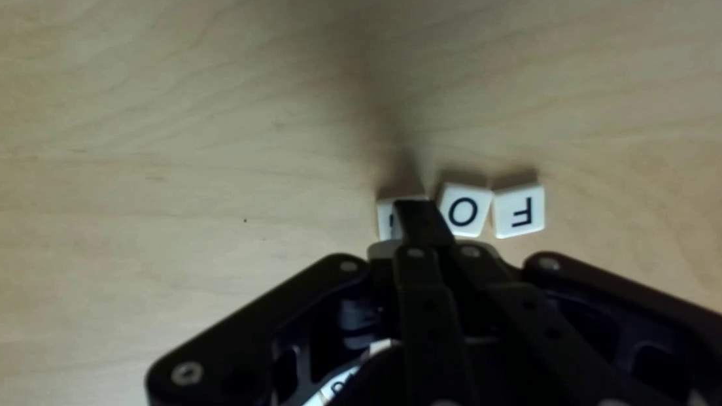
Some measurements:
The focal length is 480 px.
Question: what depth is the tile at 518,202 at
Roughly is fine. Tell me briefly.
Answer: From the lens, the tile at 518,202 is about 0.17 m away.

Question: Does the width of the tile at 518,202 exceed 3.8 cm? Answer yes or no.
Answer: no

